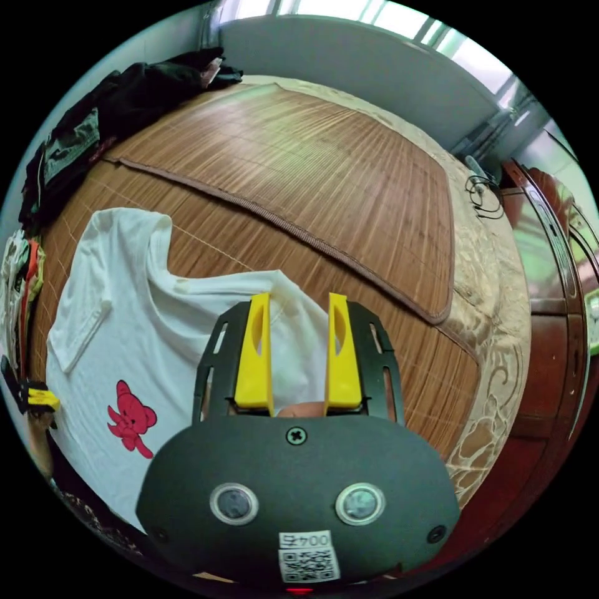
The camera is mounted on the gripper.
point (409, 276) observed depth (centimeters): 27.5
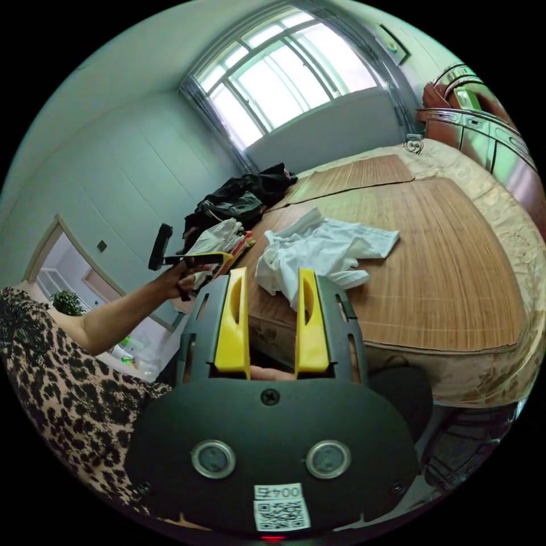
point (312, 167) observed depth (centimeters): 229.0
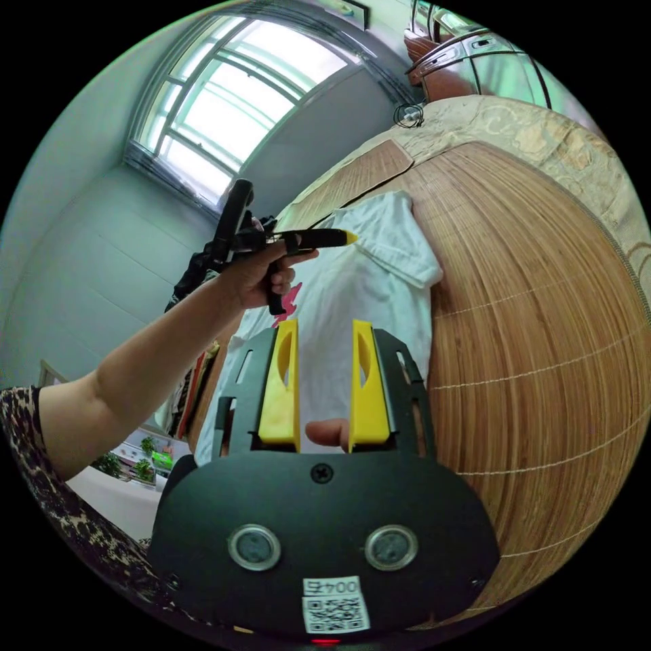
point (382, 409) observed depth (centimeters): 7.0
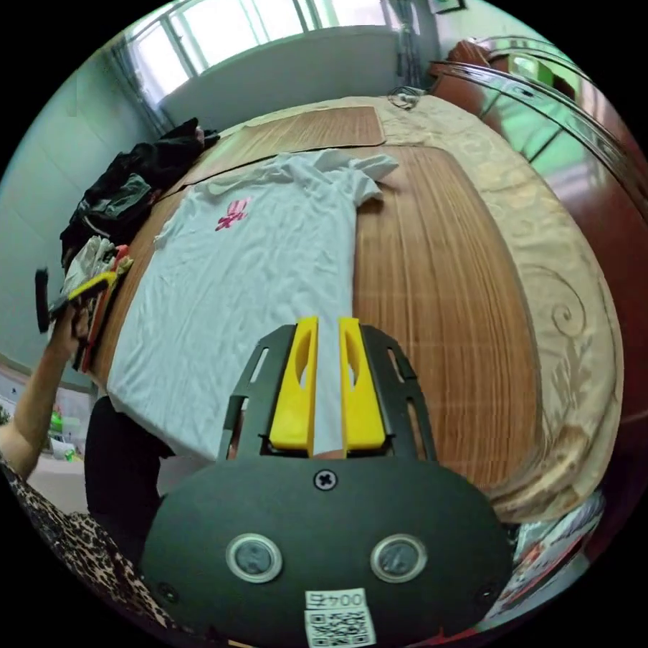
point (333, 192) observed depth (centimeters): 42.0
